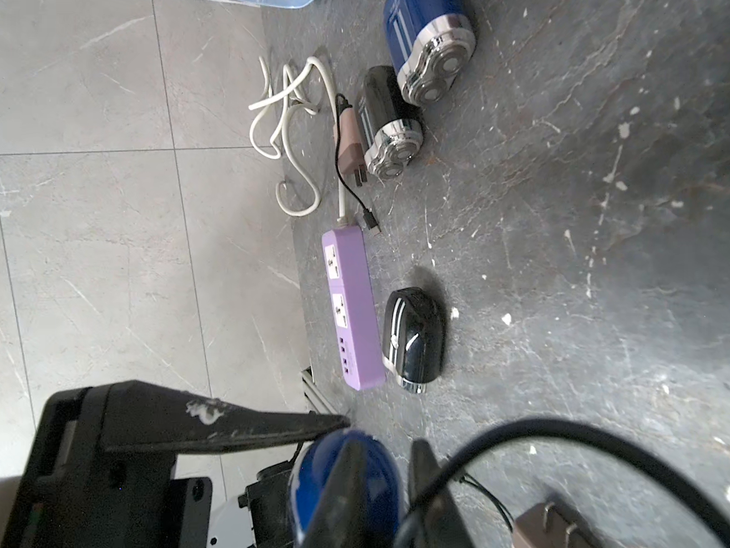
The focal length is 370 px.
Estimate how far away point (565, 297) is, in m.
0.187
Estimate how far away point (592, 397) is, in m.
0.181
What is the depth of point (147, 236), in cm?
67.1
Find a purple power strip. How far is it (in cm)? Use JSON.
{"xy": [342, 242], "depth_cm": 39.3}
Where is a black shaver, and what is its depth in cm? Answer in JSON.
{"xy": [412, 346], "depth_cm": 27.6}
